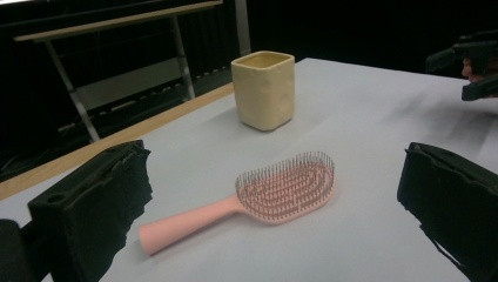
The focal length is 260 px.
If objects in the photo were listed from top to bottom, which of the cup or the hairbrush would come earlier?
the cup
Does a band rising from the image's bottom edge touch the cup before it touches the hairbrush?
no
